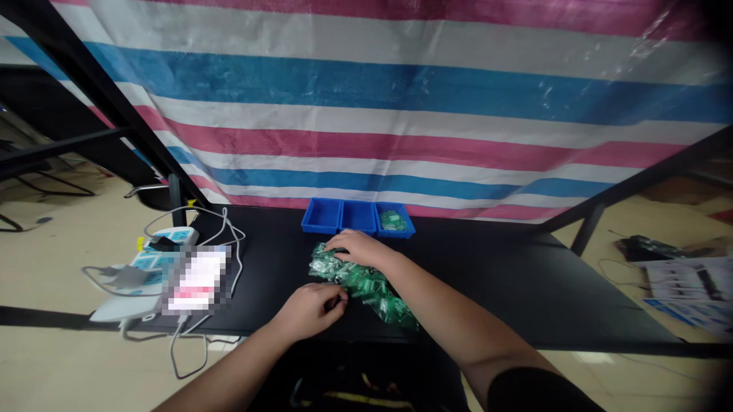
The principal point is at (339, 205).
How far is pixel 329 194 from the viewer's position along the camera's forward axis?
1.788ft

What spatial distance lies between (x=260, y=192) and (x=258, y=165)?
13.3 cm

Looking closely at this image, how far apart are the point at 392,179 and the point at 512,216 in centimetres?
52.2

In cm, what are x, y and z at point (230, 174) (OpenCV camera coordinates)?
(-28.2, -10.7, 46.5)

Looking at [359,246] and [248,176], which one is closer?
[359,246]

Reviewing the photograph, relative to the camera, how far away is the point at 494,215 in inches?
25.80

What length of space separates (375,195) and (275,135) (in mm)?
329

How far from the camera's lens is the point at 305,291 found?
0.325m

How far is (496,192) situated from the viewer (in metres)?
0.512

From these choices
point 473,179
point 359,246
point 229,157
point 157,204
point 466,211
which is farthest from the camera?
point 157,204

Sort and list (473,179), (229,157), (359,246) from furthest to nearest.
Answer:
(473,179) → (229,157) → (359,246)

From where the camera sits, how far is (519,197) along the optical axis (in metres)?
0.559

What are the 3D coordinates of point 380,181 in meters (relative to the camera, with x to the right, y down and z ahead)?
(0.112, -0.086, 0.490)

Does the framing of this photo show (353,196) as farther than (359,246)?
Yes

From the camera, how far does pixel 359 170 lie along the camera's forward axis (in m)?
0.450

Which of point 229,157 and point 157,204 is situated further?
point 157,204

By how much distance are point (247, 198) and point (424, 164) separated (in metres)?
0.532

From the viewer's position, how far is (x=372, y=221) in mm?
492

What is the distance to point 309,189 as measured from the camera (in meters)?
0.526

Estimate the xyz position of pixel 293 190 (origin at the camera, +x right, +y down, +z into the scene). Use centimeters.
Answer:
(-13.6, -5.7, 52.9)

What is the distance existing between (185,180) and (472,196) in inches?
31.51

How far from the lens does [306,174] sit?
47.8cm

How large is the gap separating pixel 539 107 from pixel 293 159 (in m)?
0.484
